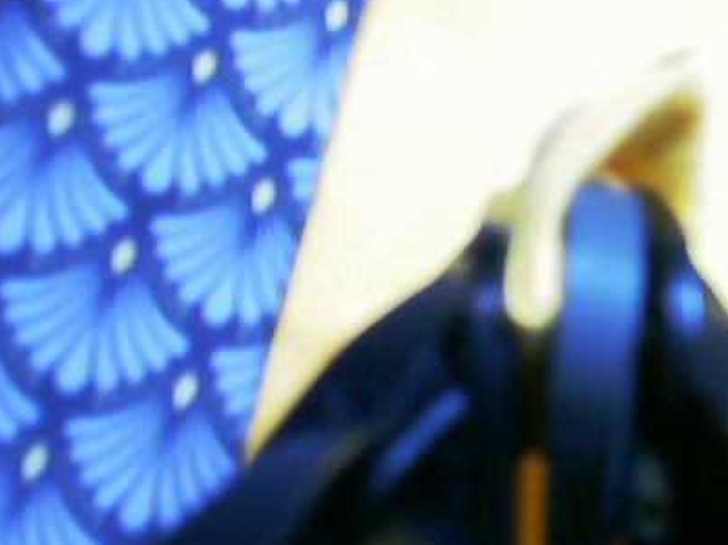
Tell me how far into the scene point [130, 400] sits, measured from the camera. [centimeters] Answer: about 19.6 cm
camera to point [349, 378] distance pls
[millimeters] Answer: about 93 mm
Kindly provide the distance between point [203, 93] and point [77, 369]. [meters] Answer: about 0.058 m
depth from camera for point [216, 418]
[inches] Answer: about 7.7 in
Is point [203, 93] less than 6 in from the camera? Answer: no
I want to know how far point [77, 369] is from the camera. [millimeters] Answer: about 196 mm
